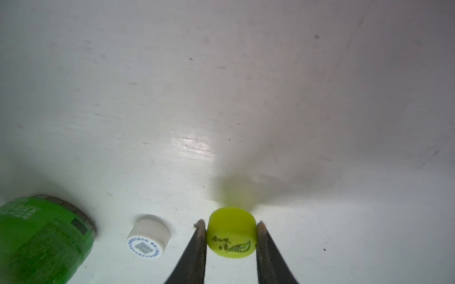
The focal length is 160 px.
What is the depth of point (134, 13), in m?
0.063
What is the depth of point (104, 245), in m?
0.148
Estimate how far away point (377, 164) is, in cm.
8.4
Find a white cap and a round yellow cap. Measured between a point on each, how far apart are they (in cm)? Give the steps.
White cap: at (147, 236), depth ≈ 11.6 cm
Round yellow cap: at (230, 237), depth ≈ 8.6 cm
Difference in the image plane ≈ 6.2 cm
Depth difference = 11.6 - 8.6 = 3.0 cm
Straight-line distance = sqrt(difference in the image plane^2 + depth difference^2) = sqrt(6.2^2 + 3.0^2) = 6.9 cm
